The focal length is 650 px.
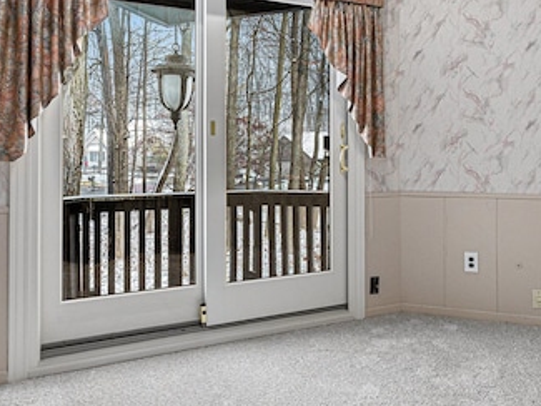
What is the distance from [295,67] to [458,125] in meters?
1.03

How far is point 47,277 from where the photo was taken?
123 inches

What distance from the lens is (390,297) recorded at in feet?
13.1

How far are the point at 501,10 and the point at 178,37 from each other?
1.85 meters

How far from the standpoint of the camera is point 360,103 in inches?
146

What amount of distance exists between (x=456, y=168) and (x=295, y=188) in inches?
38.4

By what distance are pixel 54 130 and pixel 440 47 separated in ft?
7.31

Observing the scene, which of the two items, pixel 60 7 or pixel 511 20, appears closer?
pixel 60 7

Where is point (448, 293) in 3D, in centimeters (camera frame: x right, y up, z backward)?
(107, -54, -390)

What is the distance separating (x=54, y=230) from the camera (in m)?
3.11

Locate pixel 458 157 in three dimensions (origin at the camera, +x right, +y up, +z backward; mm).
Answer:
(1123, 274, -3810)

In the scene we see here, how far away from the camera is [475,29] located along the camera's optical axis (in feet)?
12.1

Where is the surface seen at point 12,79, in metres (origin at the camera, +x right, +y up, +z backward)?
(-1.10, 0.53, -2.79)

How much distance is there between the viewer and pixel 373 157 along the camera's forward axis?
384 cm

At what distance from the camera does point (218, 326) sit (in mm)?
3542

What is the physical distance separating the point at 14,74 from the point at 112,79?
1.70 ft

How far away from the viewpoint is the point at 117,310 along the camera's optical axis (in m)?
3.33

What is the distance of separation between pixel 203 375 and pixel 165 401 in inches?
12.8

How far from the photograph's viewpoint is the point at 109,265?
331cm

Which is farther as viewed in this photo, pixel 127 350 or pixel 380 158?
pixel 380 158
